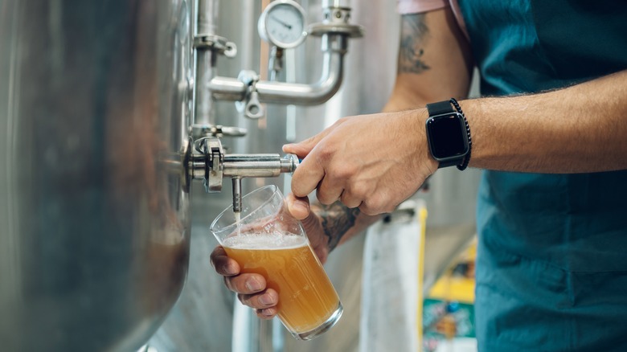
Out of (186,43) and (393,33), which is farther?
(393,33)

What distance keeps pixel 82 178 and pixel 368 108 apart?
930 millimetres

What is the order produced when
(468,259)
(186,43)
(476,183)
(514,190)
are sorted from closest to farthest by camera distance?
(186,43)
(514,190)
(476,183)
(468,259)

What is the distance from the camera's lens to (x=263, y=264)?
2.18 ft

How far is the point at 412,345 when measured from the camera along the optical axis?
54.3 inches

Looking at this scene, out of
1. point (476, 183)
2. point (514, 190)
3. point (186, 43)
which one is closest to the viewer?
point (186, 43)

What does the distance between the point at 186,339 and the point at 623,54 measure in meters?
0.90

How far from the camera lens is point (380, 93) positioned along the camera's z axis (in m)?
1.34

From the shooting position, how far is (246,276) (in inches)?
26.5

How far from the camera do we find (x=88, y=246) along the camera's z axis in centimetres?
46

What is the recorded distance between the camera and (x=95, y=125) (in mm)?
455

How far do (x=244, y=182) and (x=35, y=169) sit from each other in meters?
0.74

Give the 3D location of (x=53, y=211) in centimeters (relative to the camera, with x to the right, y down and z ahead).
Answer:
(-19, 3, 45)

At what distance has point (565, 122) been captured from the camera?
0.67 meters

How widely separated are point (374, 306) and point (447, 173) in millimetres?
420

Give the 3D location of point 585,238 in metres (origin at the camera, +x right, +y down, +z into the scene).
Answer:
(0.36, 0.08, 0.81)

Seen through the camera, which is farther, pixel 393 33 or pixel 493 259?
pixel 393 33

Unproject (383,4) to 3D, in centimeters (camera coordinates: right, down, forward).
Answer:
(16, -38, 135)

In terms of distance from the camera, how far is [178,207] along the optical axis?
1.88 feet

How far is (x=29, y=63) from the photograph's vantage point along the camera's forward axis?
1.41 ft

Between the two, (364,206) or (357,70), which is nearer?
(364,206)

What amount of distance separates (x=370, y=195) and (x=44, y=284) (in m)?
0.35

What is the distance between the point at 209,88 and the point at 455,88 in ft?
1.38
